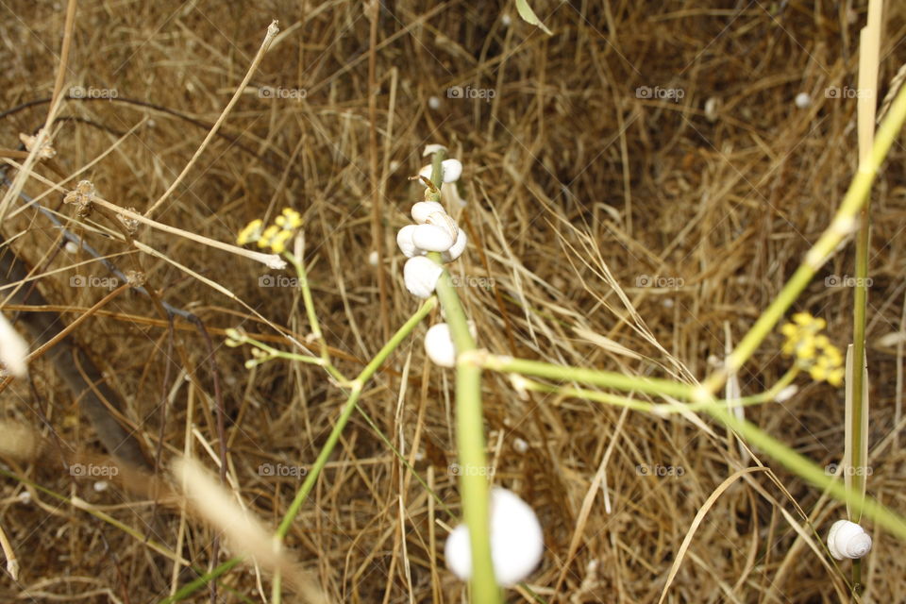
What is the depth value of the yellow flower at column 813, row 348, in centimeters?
23 centimeters

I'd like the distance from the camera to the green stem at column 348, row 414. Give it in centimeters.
23 centimeters

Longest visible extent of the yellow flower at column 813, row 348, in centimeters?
2 centimeters

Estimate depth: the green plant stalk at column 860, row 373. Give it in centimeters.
29 centimeters

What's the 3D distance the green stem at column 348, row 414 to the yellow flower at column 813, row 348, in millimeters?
128 millimeters

